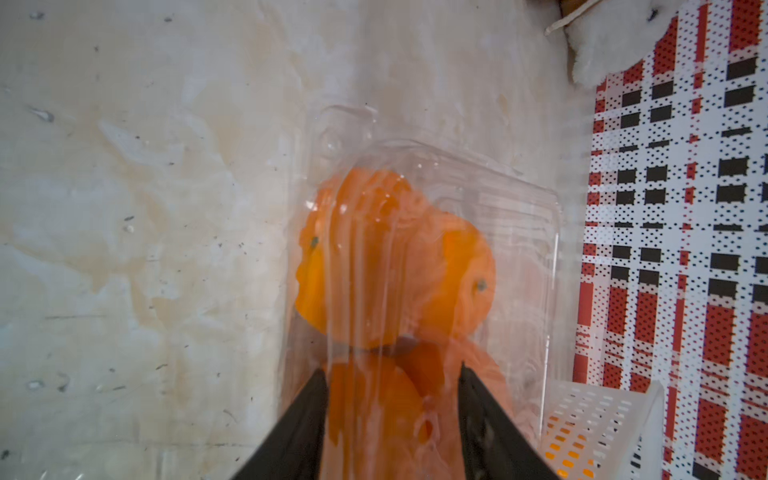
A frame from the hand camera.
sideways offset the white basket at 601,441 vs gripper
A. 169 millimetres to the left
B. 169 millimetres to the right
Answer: B.
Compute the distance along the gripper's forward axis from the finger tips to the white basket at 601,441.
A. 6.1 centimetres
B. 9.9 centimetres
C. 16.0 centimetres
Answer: A.
